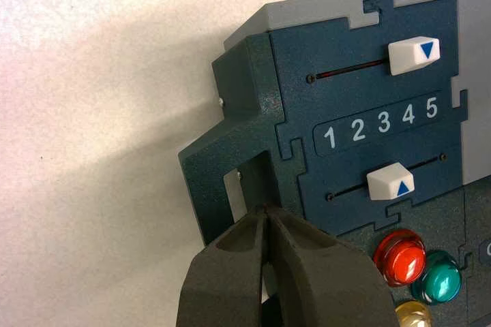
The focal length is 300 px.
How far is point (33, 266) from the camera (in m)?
0.193
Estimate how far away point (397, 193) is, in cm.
13.6
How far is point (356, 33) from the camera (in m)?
0.131
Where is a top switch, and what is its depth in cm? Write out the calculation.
Location: (413, 52)
Edges: (410, 38), (418, 69)
Size in the image = sqrt((418 - 410)^2 + (69 - 38)^2) = 32 px
Actual size: about 1.4 cm
Distance from the camera = focal length * actual size / size in the image = 300 * 1.4 / 32 = 13.1 cm
